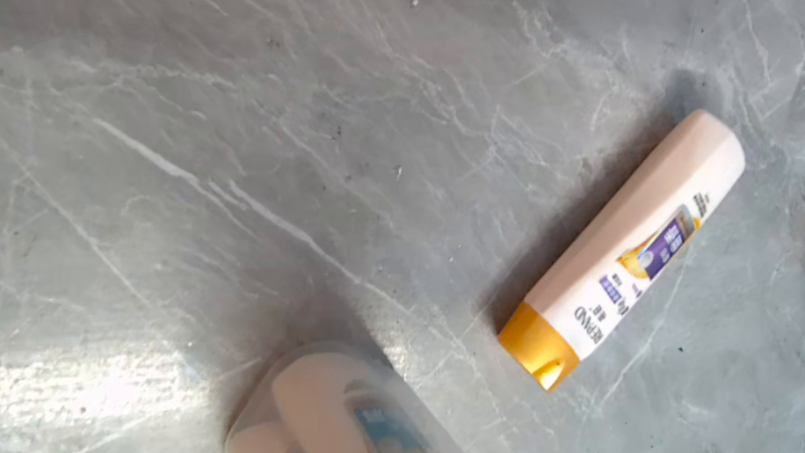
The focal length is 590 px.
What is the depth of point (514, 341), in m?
0.23
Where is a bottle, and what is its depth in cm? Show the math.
Position in the image: (587, 291)
Edges: (522, 366), (729, 131)
Apparent size = sqrt((729 - 522)^2 + (366 - 131)^2) = 313 px
True size ≈ 11.8 cm
Distance from the camera = focal length * true size / apparent size = 590 * 11.8 / 313 = 22.2 cm
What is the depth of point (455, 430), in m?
0.26
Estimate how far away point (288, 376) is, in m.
0.20
